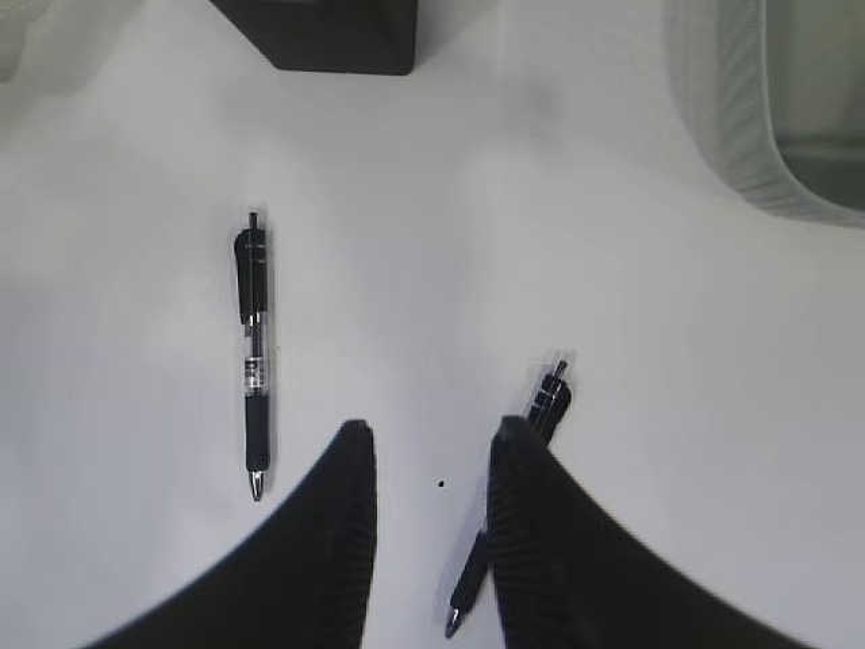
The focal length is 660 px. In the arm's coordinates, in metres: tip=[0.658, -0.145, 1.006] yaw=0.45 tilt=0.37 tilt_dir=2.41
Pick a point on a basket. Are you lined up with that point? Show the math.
Basket: at (744, 135)
Going straight down, the gripper lands at: (482, 312)
Offset right in the picture ~ 0.102 m
Offset up in the picture ~ 0.076 m
Picture right, in the arm's axes = (cos(yaw), sin(yaw)) = (cos(0.45), sin(0.45)) = (0.900, 0.435)
Picture up, in the arm's axes = (-sin(yaw), cos(yaw)) = (-0.435, 0.900)
Move = offset right * picture right + offset up * picture up = 0.102 * (0.900, 0.435) + 0.076 * (-0.435, 0.900) = (0.059, 0.113) m
Target = tip + move = (0.658, -0.145) + (0.059, 0.113) = (0.717, -0.032) m
Distance to move = sqrt(0.059**2 + 0.113**2) = 0.127 m
Lined up (within 0.02 m)? 0.127 >= 0.02, so no
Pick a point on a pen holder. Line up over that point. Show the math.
Pen holder: at (326, 33)
Going straight down, the gripper lands at: (482, 312)
Offset right in the picture ~ -0.067 m
Offset up in the picture ~ 0.126 m
Picture right, in the arm's axes = (cos(yaw), sin(yaw)) = (cos(0.45), sin(0.45)) = (0.900, 0.435)
Picture up, in the arm's axes = (-sin(yaw), cos(yaw)) = (-0.435, 0.900)
Move = offset right * picture right + offset up * picture up = -0.067 * (0.900, 0.435) + 0.126 * (-0.435, 0.900) = (-0.115, 0.084) m
Target = tip + move = (0.658, -0.145) + (-0.115, 0.084) = (0.543, -0.061) m
Distance to move = sqrt((-0.115)**2 + 0.084**2) = 0.142 m
Lined up already (within 0.02 m)? 0.142 >= 0.02, so no
